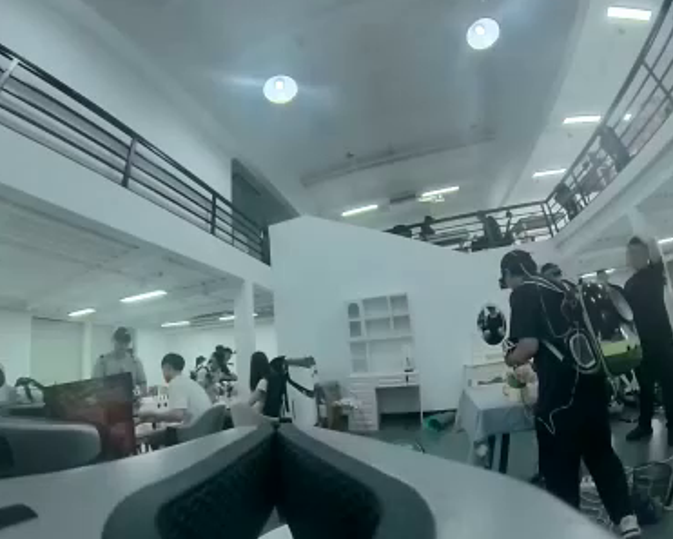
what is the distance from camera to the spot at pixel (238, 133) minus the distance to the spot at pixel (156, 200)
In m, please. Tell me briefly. 2.15 m more distance.
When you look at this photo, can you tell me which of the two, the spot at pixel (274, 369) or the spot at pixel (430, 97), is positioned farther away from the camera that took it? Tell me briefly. The spot at pixel (430, 97) lies farther out.
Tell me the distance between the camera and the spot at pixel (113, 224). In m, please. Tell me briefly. It's roughly 2.34 m from the lens.
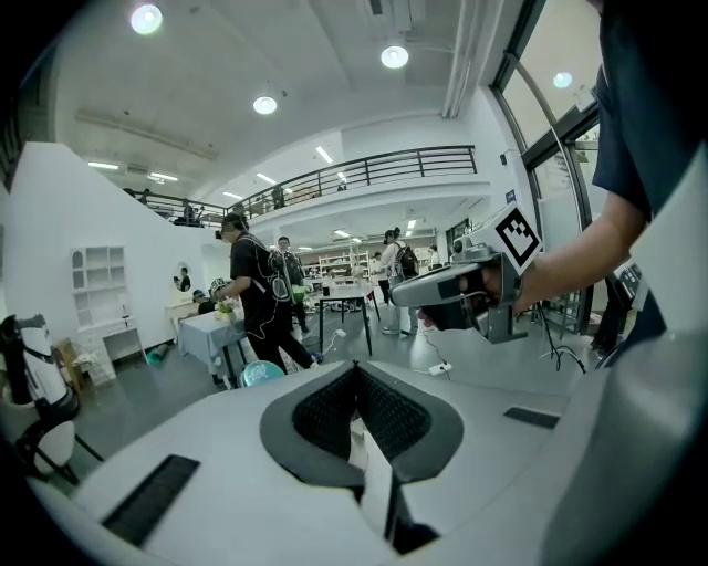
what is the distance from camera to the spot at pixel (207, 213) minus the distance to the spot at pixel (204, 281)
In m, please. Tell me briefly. 1.59 m more distance.
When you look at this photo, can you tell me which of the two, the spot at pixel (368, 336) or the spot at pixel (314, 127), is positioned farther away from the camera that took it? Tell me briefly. The spot at pixel (314, 127) lies farther out.
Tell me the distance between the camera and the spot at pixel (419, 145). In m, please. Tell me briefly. It's roughly 3.76 m from the lens.
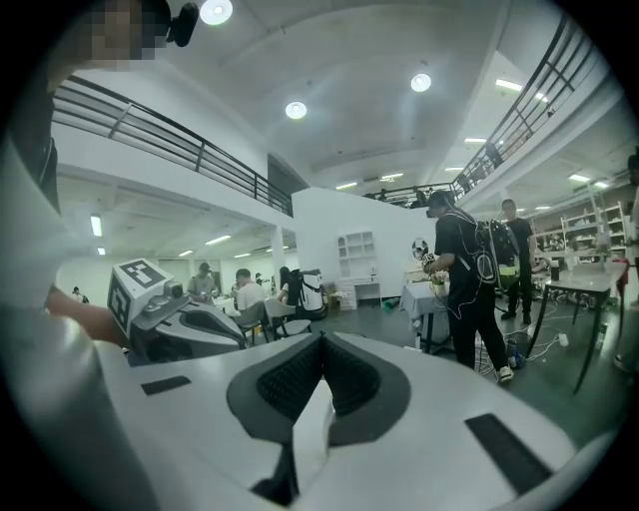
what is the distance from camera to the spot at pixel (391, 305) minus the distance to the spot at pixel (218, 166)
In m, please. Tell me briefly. 0.92 m more distance.
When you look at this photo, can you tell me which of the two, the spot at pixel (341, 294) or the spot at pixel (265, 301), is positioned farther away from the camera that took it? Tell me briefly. The spot at pixel (341, 294) lies farther out.
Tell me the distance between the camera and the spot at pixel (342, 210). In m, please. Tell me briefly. It's roughly 4.43 m from the lens.
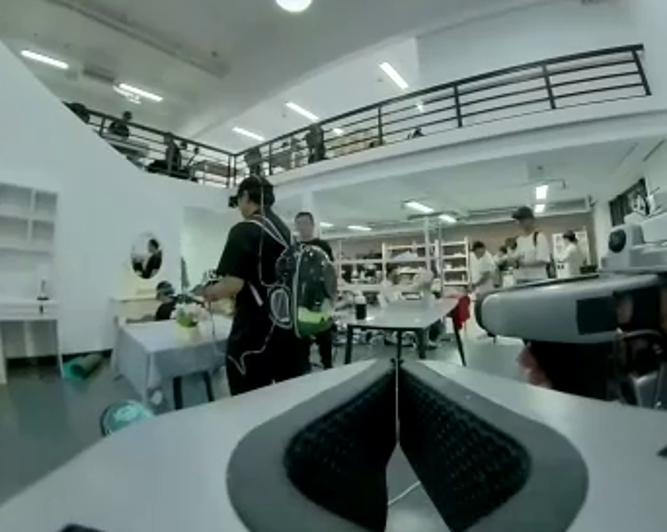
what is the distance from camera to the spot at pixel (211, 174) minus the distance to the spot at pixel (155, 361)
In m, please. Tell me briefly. 5.48 m more distance.
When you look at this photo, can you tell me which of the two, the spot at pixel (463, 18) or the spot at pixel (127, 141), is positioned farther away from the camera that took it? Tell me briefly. The spot at pixel (127, 141) lies farther out.
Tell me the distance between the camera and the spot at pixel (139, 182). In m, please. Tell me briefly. It's roughly 4.05 m from the lens.
